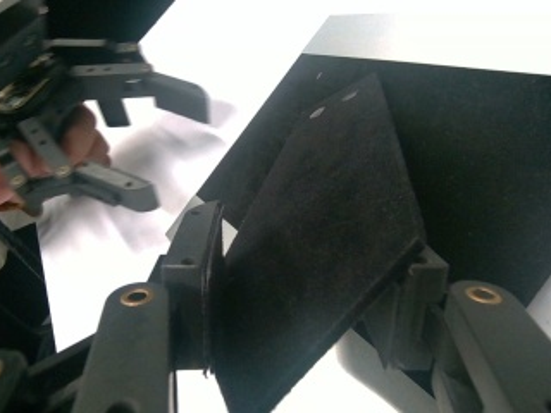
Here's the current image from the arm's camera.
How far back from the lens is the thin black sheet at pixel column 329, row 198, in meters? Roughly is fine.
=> It's roughly 0.10 m from the lens.
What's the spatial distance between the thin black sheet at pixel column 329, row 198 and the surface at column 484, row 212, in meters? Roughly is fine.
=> Roughly 0.06 m.
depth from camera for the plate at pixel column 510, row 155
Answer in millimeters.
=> Around 129 mm.
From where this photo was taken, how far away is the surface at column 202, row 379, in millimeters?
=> Around 149 mm.
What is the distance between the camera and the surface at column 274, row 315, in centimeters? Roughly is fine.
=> Maybe 8 cm.
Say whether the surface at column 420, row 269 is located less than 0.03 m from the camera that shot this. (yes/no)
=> no
